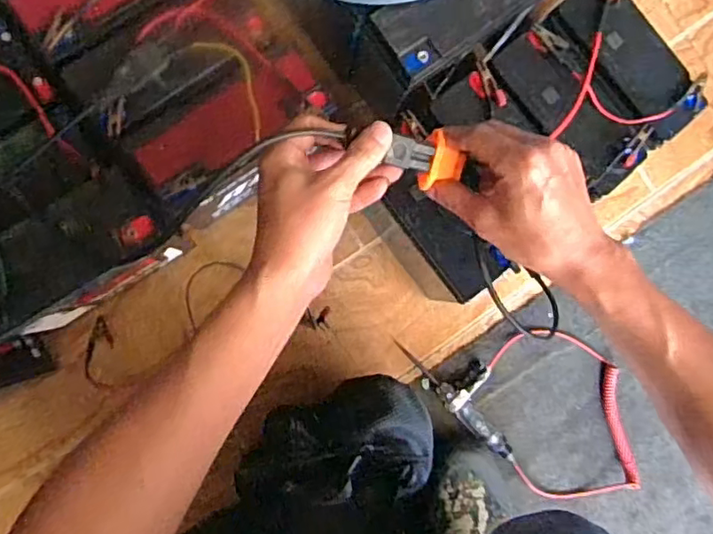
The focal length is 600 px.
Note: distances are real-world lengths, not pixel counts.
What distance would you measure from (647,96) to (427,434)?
40.6cm

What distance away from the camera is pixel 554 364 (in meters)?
0.71

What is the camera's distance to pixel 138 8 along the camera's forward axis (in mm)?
542

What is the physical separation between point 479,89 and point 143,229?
1.084 feet

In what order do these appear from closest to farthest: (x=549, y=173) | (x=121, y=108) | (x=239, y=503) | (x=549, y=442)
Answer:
(x=549, y=173) → (x=121, y=108) → (x=239, y=503) → (x=549, y=442)

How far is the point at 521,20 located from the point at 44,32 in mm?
433

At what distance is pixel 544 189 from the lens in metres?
0.39

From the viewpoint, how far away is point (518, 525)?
36.6cm

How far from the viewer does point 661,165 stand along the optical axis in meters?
0.74

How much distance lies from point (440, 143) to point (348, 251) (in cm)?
29.0

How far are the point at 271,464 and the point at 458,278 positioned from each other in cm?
29.0

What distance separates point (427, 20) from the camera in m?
0.54

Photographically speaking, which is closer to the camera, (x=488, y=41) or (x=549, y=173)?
(x=549, y=173)

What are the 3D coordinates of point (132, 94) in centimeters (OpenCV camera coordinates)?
(-19.2, -14.9, 52.1)

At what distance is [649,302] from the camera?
0.40 metres

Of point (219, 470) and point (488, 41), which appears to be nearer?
point (488, 41)

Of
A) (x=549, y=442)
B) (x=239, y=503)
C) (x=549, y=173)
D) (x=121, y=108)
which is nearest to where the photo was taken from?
(x=549, y=173)

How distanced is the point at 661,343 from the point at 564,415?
0.35m

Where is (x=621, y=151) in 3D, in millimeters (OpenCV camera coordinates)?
(251, -109, 555)

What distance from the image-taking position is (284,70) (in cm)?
54.1

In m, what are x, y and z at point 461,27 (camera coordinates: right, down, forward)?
(0.098, -0.224, 0.549)

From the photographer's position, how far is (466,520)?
2.136ft

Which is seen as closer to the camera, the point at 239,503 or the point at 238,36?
the point at 238,36
